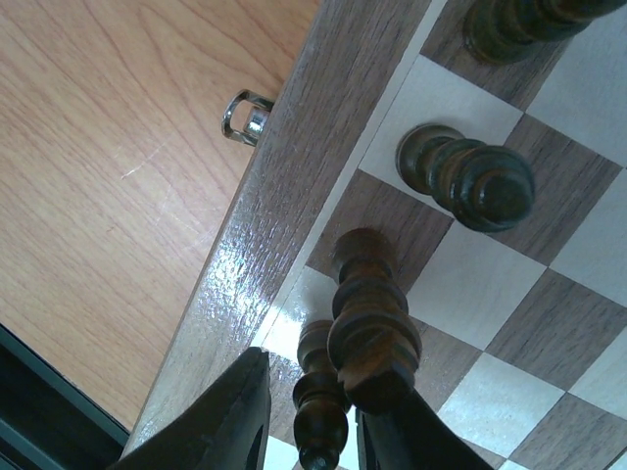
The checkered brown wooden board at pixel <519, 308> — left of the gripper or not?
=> no
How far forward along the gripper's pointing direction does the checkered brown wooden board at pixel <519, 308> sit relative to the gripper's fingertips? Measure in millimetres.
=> 18
